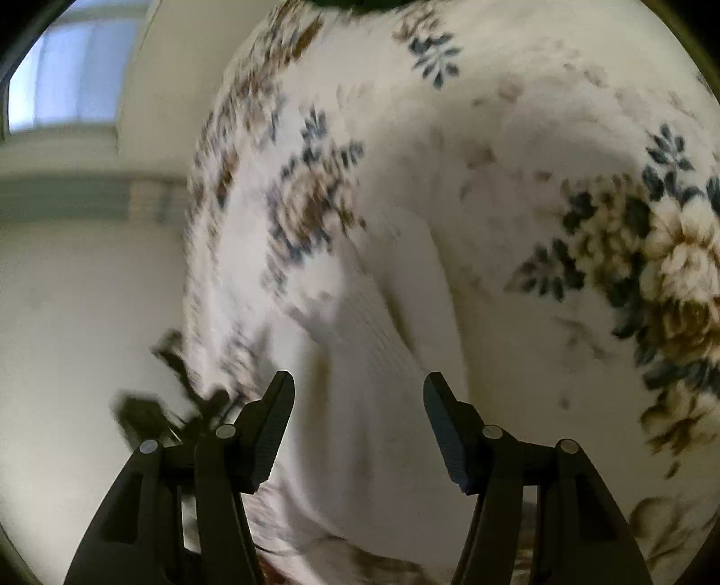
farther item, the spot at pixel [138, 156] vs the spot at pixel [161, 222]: spot at pixel [161, 222]
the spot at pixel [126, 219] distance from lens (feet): 4
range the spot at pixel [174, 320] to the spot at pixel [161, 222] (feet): 2
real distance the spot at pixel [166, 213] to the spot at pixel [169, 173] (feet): 1
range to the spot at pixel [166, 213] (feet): 5
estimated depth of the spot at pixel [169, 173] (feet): 4
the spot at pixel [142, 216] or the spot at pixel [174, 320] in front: spot at pixel [142, 216]
